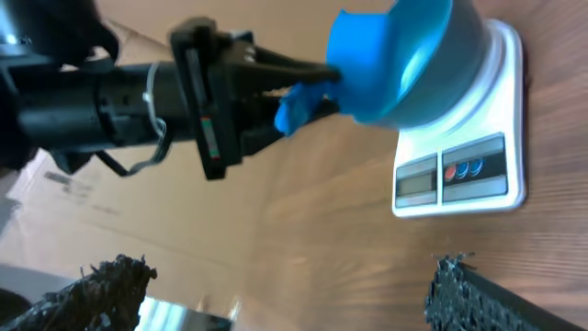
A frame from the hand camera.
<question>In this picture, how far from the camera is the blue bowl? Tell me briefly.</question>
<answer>Approximately 262 mm.</answer>
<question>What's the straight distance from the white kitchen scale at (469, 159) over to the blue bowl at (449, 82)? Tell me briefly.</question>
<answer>73 mm or so.</answer>
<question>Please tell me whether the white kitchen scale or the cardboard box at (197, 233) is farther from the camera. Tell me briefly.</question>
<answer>It would be the cardboard box.</answer>
